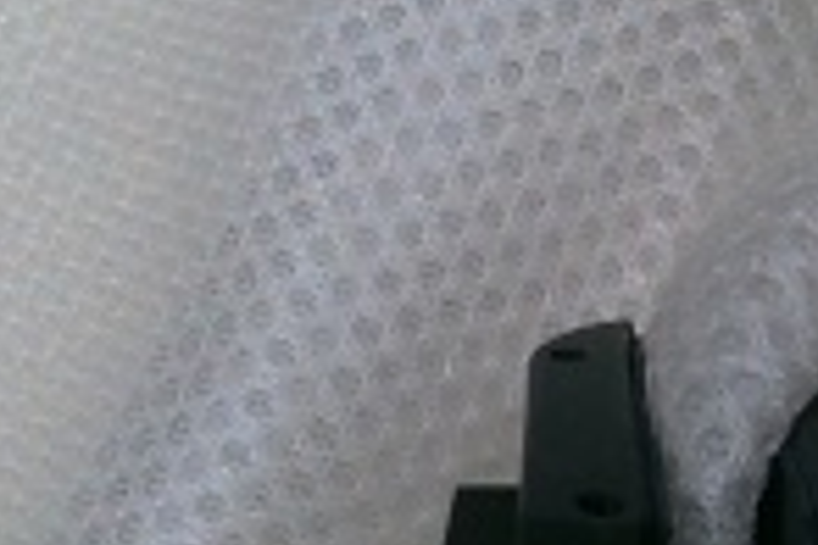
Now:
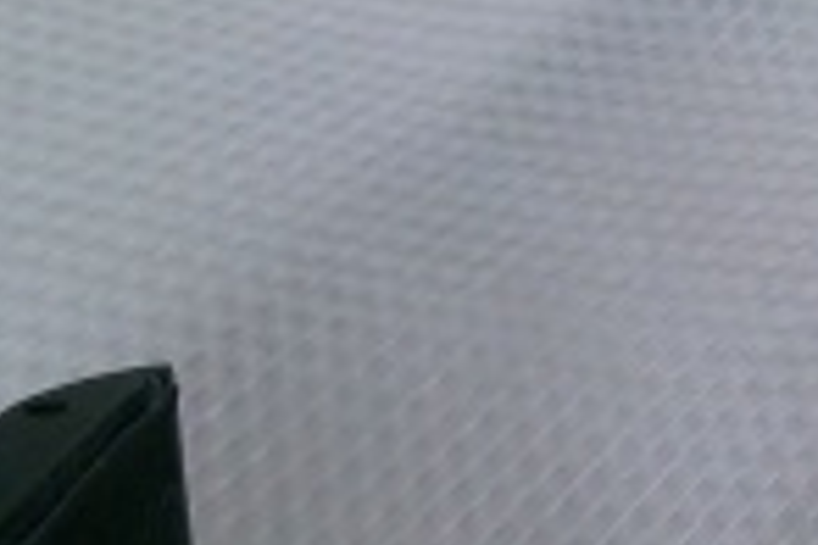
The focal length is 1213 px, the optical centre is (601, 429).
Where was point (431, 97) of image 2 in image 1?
out of view
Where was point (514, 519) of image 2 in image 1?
out of view
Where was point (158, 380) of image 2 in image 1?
on the gripper
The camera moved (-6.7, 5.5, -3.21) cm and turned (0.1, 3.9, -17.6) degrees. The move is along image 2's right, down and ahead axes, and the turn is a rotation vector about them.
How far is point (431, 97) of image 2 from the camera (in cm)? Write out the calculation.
Same point in image 1: out of view, so can't triangulate
Depth ≈ 17.2 cm
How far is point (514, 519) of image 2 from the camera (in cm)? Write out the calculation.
Same point in image 1: out of view, so can't triangulate
Depth ≈ 15.7 cm
